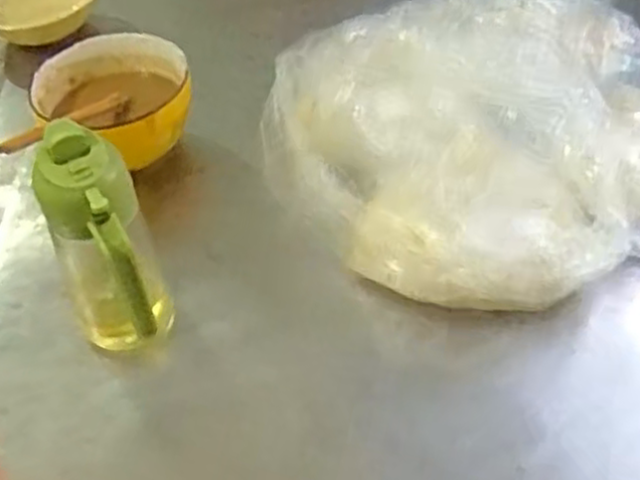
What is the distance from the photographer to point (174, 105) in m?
0.674

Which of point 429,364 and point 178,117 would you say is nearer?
point 429,364

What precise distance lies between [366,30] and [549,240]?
0.291 metres

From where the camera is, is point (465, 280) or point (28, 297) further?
point (28, 297)

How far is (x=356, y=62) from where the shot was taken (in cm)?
72.5

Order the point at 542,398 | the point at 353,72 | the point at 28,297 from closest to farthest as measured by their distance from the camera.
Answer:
1. the point at 542,398
2. the point at 28,297
3. the point at 353,72

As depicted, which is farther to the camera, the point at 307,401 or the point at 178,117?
the point at 178,117

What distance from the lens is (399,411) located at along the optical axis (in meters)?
0.552

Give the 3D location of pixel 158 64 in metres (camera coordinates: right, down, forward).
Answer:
(-0.159, -0.173, 0.743)

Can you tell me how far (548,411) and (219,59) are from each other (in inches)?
20.65

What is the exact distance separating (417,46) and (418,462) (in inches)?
14.51

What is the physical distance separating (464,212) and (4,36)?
600 millimetres

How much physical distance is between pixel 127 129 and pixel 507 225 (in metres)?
0.334

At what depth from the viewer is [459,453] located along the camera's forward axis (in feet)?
1.738

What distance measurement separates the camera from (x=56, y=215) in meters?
0.494

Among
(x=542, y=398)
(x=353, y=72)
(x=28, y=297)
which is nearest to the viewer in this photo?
(x=542, y=398)

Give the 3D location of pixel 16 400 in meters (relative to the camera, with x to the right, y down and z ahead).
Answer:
(-0.226, 0.120, 0.558)

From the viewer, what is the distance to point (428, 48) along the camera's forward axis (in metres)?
0.689

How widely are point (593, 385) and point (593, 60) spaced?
1.082 ft

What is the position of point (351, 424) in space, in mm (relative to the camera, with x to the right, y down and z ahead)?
(21, 130, 548)

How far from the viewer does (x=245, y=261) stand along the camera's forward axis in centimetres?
66.0

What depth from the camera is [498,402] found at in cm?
55.2

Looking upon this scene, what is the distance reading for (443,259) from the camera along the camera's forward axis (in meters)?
0.571
